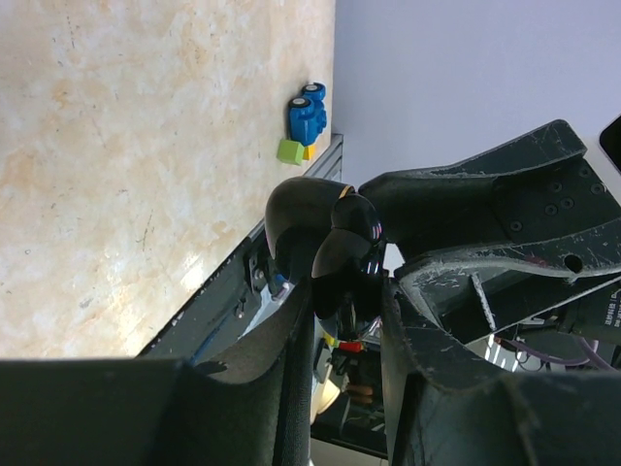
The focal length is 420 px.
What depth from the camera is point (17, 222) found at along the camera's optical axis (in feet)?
0.772

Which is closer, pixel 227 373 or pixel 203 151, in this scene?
pixel 227 373

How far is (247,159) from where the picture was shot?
471mm

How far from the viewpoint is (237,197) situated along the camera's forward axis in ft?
1.524

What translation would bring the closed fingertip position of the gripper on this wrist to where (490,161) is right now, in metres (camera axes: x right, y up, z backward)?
(0.065, 0.051, -0.030)

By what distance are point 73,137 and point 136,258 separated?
0.343 feet

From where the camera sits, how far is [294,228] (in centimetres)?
14.0

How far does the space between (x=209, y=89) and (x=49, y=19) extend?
15.5 cm

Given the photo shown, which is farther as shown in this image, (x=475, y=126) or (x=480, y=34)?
(x=475, y=126)

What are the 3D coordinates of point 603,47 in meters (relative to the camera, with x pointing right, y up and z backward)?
(0.441, 0.281, -0.588)

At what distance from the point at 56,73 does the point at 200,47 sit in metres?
0.139

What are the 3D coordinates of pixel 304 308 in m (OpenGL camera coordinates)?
(-0.001, -0.020, -0.113)

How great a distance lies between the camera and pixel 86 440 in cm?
3.2

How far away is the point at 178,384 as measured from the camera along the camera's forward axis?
3.6cm

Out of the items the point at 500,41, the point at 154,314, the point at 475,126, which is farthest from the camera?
the point at 475,126

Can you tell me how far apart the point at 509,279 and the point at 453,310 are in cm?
2.9

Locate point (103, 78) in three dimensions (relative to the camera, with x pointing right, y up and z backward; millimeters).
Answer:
(-127, 95, -268)

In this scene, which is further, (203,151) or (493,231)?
(203,151)

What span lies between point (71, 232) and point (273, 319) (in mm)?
213

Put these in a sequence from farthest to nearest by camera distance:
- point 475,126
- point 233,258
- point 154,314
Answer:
point 475,126, point 233,258, point 154,314

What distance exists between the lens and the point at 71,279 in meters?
0.275

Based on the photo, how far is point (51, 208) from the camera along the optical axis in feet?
0.829

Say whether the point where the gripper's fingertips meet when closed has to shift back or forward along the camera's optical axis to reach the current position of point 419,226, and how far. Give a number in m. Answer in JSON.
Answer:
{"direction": "forward", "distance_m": 0.038}

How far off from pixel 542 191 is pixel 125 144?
262 millimetres

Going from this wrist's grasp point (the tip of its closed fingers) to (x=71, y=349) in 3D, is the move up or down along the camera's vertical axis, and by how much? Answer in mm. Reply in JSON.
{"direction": "down", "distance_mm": 56}

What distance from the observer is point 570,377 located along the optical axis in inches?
1.25

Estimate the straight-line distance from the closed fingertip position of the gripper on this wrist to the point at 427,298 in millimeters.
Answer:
33
